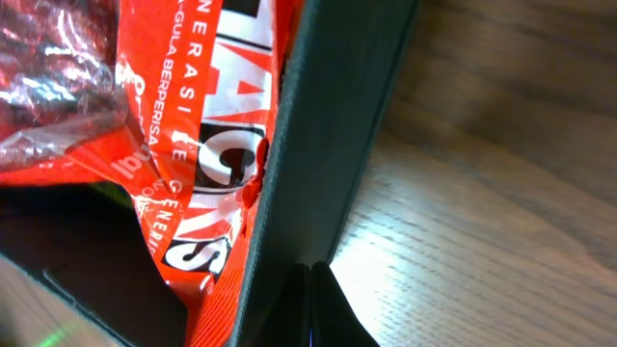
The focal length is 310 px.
Give me the range from the camera to the spot at column 76, row 331. Answer: about 27.6 cm
Compare the depth of the spot at column 580, row 74 and the spot at column 489, row 233. Which is farther? Answer: the spot at column 489, row 233
What's the range from the camera to the spot at column 357, row 182? Answer: about 13.3 cm
Estimate the camera's range to the spot at column 573, row 178. Answer: about 10.5 cm
Tell me how far into the scene the spot at column 74, row 229 sits, measured from the camera. Answer: about 13.4 cm
